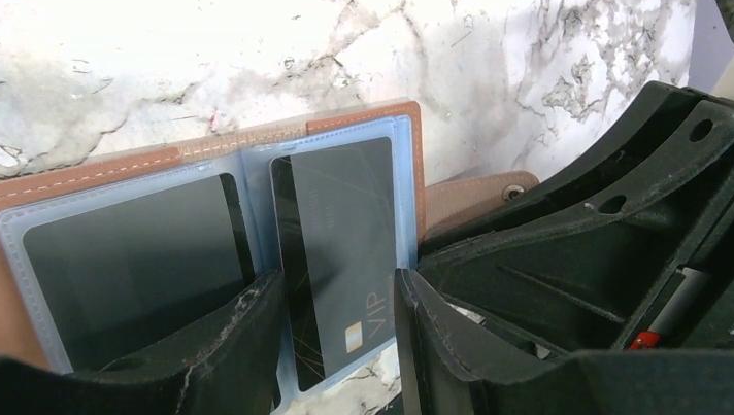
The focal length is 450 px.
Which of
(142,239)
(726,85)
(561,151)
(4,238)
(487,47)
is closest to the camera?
(4,238)

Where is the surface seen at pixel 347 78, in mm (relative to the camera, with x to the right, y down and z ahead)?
(-7, -47, 166)

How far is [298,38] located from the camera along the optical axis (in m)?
0.149

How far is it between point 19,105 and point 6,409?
90 millimetres

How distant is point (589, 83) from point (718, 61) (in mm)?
306

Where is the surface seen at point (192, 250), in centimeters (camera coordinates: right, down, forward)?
(-5.0, 1.3, 12.8)

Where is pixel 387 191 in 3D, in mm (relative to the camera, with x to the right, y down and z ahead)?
(8, -6, 175)

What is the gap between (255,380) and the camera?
4.34 inches

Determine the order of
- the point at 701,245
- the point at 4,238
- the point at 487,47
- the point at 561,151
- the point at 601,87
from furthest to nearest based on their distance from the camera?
the point at 601,87
the point at 561,151
the point at 487,47
the point at 701,245
the point at 4,238

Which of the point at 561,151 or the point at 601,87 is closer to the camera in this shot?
the point at 561,151

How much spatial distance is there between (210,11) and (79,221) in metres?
0.068

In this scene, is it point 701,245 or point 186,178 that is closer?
point 186,178

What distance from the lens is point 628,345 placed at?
16.3 centimetres

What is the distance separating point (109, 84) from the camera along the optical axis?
0.370 feet

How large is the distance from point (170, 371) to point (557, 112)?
0.921 feet

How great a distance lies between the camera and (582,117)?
1.033 feet

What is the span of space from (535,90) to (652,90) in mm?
92

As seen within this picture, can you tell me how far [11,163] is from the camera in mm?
102

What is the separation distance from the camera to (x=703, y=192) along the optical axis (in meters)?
0.141

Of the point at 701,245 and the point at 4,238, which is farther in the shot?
the point at 701,245

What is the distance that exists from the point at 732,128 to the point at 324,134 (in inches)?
4.85

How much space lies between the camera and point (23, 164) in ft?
0.338

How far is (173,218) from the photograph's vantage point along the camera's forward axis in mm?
123
